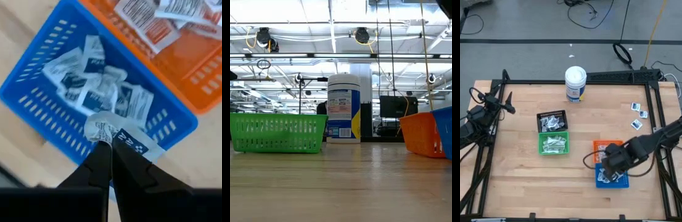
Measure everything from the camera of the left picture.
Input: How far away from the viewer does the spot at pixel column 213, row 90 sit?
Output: From the viewpoint of this photo, the spot at pixel column 213, row 90 is 0.180 m away.
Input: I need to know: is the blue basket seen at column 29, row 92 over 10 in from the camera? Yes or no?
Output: no
